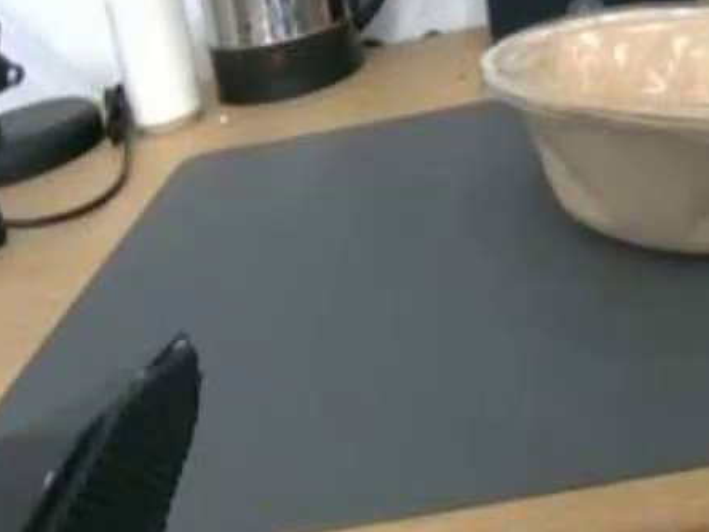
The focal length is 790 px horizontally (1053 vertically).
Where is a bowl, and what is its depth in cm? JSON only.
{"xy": [701, 119], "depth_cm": 28.7}
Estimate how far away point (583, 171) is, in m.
0.345
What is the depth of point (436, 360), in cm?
30.9
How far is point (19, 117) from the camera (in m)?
0.676
